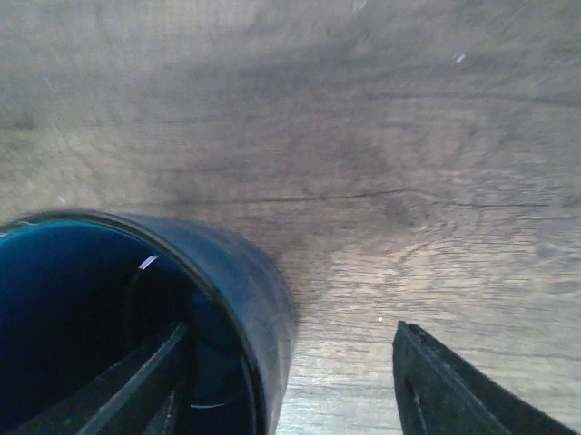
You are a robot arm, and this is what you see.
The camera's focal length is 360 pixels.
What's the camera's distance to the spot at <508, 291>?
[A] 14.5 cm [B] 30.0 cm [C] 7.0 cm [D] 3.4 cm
[A] 14.5 cm
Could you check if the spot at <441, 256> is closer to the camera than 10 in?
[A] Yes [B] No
[A] Yes
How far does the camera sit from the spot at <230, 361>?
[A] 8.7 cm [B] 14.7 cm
[B] 14.7 cm
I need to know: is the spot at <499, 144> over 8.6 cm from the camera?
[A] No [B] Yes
[B] Yes
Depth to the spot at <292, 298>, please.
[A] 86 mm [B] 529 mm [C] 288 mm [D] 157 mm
[D] 157 mm
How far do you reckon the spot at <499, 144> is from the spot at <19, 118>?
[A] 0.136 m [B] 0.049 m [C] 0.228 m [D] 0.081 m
[C] 0.228 m
